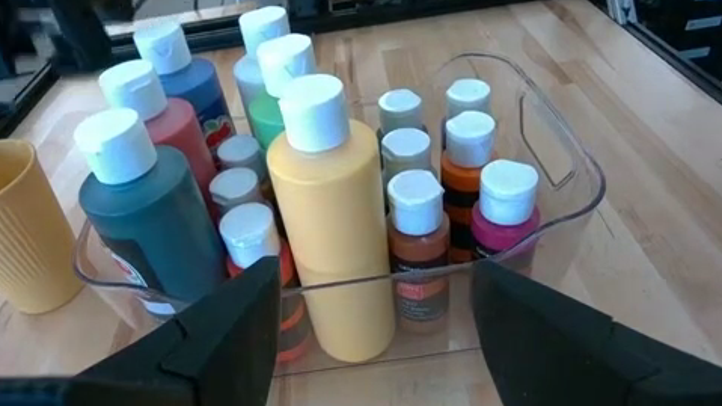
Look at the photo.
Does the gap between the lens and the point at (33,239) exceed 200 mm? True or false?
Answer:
True.
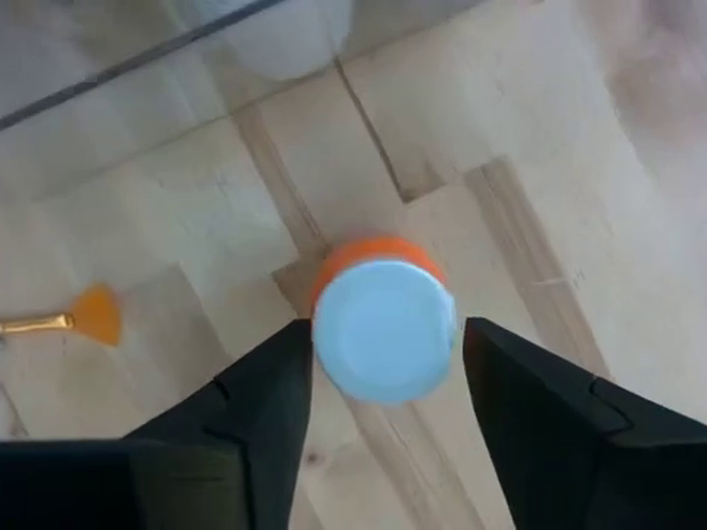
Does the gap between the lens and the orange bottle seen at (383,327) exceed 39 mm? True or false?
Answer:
True.
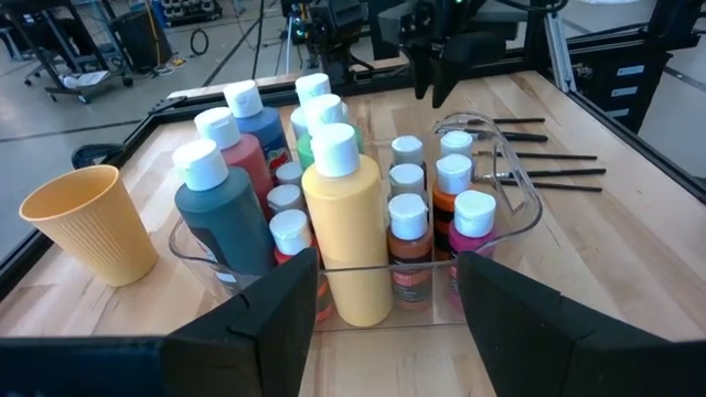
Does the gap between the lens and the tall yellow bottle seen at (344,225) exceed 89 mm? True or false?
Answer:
True.
